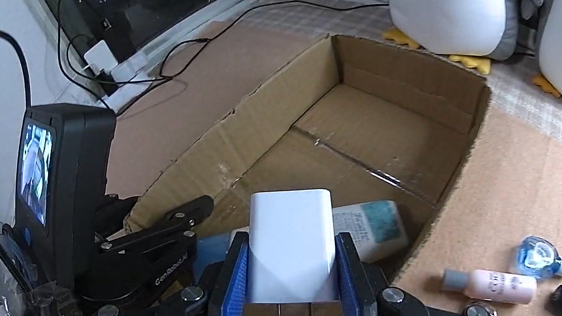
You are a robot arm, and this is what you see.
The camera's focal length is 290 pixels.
<question>Would the white wall charger seen at column 291, row 226 make it through a 0.08 m-wide passage? (yes/no)</question>
<answer>Yes.</answer>
<question>What's the range from the camera to the white wall charger seen at column 291, row 226 in metres? Leave out the unit.</question>
<answer>0.111</answer>
